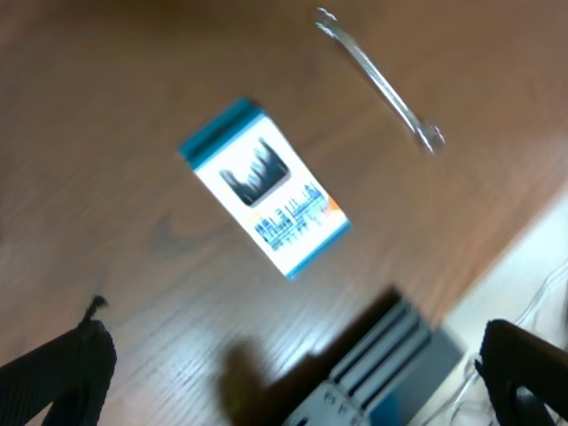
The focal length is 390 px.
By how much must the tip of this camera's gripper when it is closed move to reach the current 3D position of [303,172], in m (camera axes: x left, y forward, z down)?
(-0.015, 0.236, -0.070)

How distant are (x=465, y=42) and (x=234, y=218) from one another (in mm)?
285

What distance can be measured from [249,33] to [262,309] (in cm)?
24.8

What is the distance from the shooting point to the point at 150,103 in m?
0.326

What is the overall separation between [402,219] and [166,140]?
233mm

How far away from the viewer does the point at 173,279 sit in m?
0.341

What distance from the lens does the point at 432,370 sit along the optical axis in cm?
38.6

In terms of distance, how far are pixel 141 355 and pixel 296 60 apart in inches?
11.67

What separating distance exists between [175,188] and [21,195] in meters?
0.121

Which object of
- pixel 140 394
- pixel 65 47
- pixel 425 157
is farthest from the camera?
pixel 425 157

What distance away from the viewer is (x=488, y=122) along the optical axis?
0.385 m

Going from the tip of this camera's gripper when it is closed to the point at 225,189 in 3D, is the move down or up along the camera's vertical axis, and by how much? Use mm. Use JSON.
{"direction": "up", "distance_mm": 54}

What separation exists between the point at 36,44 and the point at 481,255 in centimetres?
45.0

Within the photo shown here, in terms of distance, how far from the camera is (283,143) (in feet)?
1.071

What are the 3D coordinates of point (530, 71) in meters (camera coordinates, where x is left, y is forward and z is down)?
(-0.257, 0.389, -0.147)

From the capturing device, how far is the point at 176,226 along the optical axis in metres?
0.338

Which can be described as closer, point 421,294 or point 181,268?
point 181,268

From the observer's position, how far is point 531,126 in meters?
0.394

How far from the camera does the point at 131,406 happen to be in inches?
13.49

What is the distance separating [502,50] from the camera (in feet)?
1.251

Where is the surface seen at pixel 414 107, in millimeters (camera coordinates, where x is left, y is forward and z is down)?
(-127, 369, -103)

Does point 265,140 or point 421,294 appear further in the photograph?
point 421,294

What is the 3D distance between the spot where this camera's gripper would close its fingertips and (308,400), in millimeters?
280

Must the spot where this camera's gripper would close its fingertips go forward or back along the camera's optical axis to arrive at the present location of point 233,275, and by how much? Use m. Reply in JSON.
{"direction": "forward", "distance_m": 0.255}

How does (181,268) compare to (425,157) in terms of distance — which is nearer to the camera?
(181,268)

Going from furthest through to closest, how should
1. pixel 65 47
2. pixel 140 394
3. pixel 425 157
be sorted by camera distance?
pixel 425 157, pixel 140 394, pixel 65 47

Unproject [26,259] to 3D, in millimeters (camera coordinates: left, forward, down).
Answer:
(211, 318, 38)
